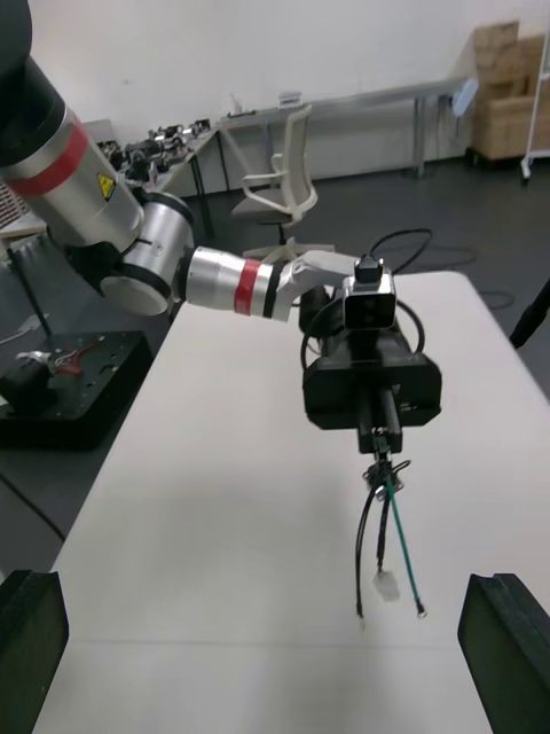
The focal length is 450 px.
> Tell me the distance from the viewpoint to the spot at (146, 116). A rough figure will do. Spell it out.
fifteen feet
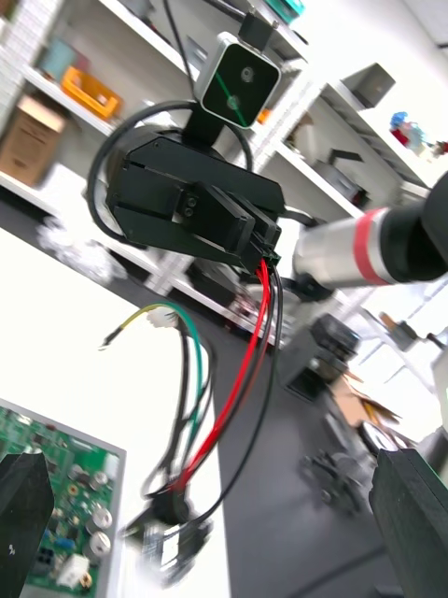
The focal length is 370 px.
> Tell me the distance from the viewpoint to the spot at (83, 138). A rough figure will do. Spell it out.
eight feet
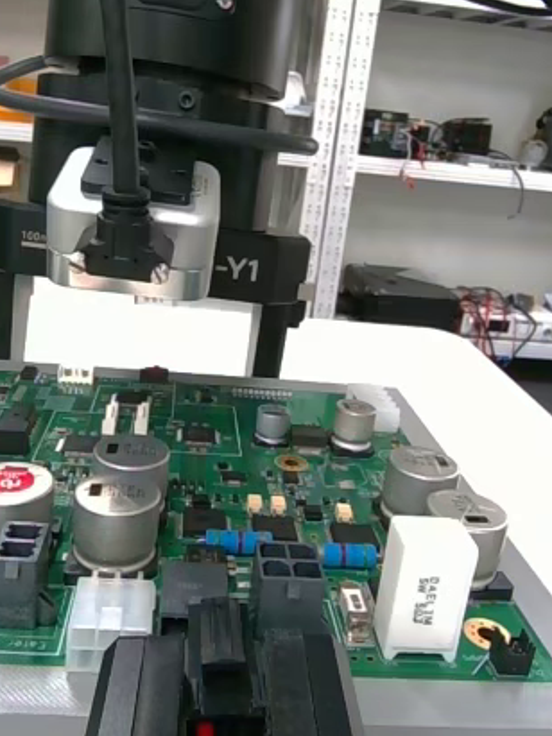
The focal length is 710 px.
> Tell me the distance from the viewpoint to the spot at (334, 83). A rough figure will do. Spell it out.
seven feet
